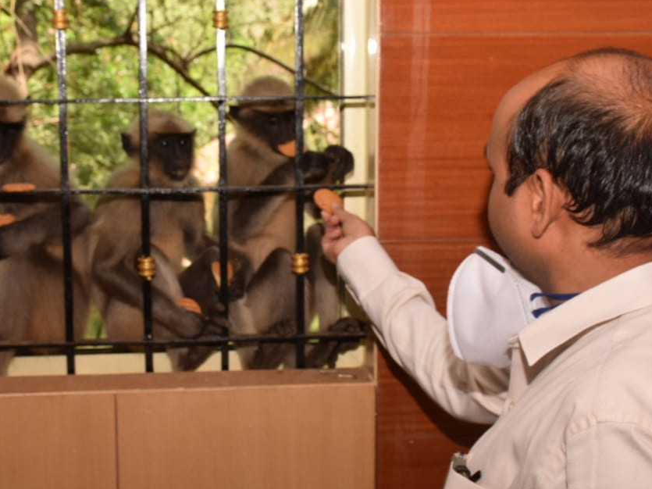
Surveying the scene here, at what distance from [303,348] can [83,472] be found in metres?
0.77

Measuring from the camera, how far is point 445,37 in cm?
233

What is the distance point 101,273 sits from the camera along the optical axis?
3.44 m

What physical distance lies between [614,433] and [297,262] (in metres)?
1.54

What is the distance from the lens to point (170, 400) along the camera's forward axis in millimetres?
2377

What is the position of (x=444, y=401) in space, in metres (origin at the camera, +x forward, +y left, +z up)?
(2.06, -0.29, -0.39)

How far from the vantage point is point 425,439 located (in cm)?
248

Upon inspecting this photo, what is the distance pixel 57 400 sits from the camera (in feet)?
7.65

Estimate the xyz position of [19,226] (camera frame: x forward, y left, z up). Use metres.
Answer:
(3.39, 1.30, 0.08)

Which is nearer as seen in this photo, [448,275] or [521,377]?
[521,377]

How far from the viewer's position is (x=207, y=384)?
243 cm

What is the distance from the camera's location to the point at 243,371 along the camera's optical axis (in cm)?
256

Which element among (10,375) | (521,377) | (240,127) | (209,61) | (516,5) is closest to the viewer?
(521,377)

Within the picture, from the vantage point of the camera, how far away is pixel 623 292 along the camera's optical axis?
1251mm

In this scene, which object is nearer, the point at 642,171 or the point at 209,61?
the point at 642,171

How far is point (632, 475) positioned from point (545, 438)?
15 cm

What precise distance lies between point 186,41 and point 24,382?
260 centimetres

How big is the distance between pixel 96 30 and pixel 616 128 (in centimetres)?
399

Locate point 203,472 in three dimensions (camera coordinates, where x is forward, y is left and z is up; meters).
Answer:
(2.41, 0.36, -0.67)

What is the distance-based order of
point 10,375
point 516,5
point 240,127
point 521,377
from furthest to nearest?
point 240,127 → point 10,375 → point 516,5 → point 521,377

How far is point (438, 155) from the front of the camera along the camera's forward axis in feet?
7.83

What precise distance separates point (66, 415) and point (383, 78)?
1.33 m
